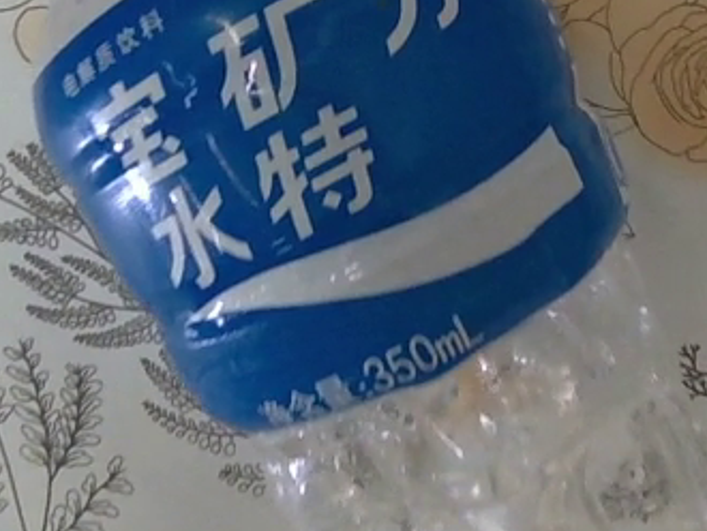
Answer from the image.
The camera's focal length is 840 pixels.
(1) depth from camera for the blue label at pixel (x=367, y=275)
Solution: 0.081 m
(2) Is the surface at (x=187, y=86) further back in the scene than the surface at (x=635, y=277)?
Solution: no
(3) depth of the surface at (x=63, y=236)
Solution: 0.146 m
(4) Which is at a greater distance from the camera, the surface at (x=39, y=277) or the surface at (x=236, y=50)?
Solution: the surface at (x=39, y=277)
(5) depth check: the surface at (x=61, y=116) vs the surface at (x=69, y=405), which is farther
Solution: the surface at (x=69, y=405)
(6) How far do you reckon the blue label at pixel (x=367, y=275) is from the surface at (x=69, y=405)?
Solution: 0.089 m
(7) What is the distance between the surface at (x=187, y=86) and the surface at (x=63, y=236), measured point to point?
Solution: 0.075 m
